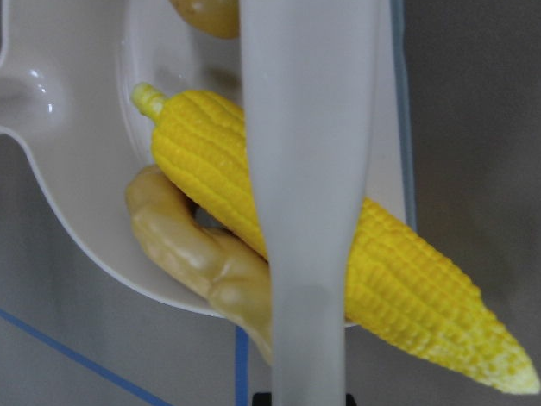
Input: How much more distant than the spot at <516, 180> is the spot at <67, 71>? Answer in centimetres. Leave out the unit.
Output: 5.4
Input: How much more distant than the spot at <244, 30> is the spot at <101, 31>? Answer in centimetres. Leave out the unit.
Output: 9.6
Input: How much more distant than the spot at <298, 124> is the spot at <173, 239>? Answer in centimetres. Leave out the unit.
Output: 5.4
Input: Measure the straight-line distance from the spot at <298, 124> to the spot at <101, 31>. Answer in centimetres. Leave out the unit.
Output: 15.9
